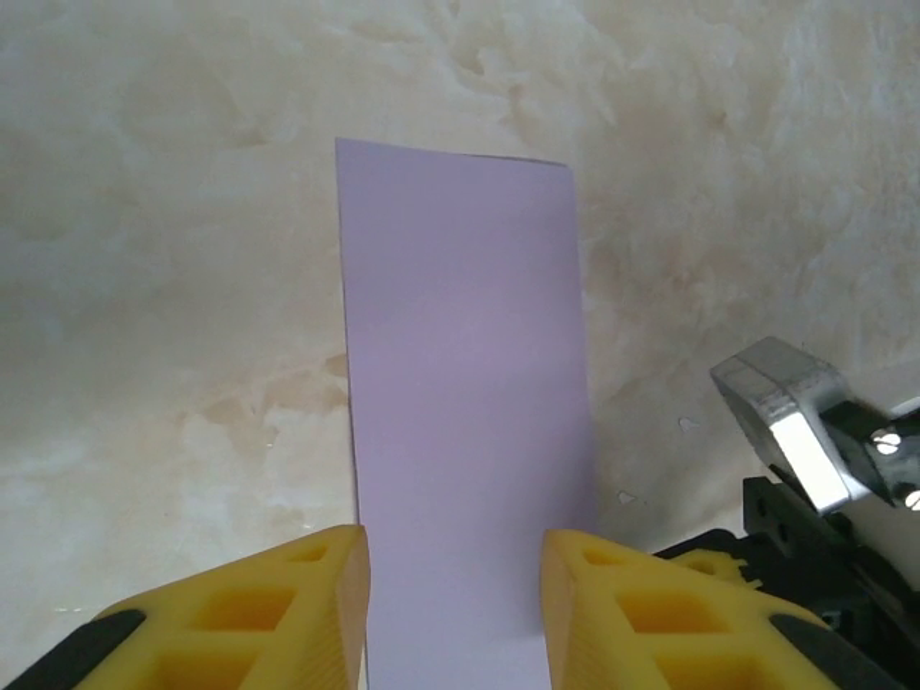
Q1. my fingertips and the sheet located at (460, 360), less than 0.04 m apart?
A) No
B) Yes
A1. A)

